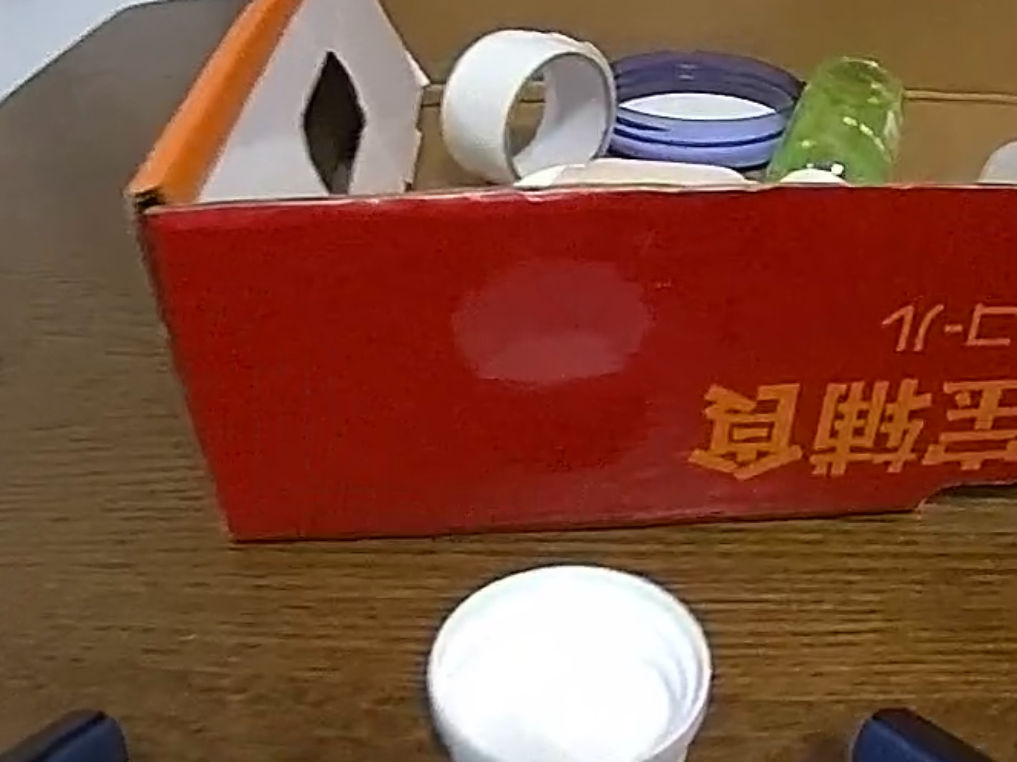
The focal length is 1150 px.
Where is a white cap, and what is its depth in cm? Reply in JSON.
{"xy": [571, 676], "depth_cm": 16.3}
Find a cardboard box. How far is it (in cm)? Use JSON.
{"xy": [401, 351], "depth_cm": 18.4}
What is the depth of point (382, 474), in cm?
20.1
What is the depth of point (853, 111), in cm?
29.4
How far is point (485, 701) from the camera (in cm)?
16.0
